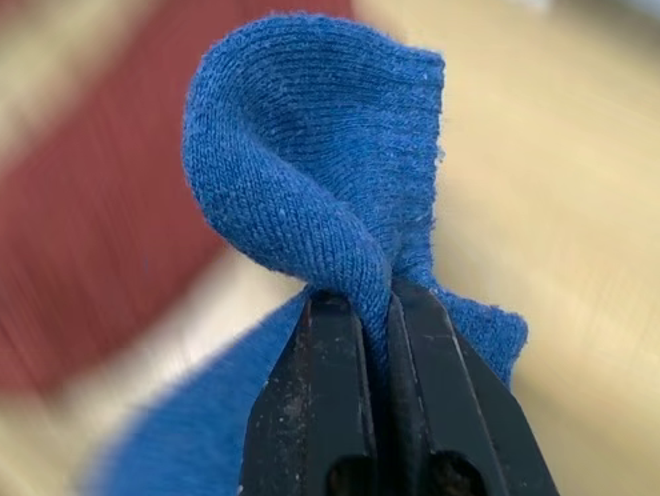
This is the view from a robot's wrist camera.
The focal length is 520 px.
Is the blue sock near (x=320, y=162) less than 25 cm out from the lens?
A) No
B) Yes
B)
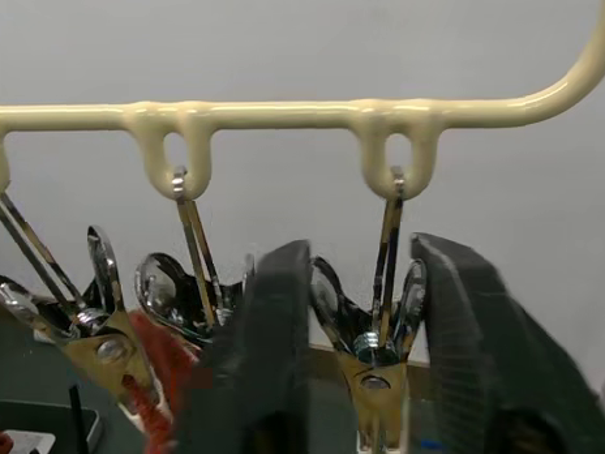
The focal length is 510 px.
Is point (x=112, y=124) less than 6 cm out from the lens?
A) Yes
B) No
B)
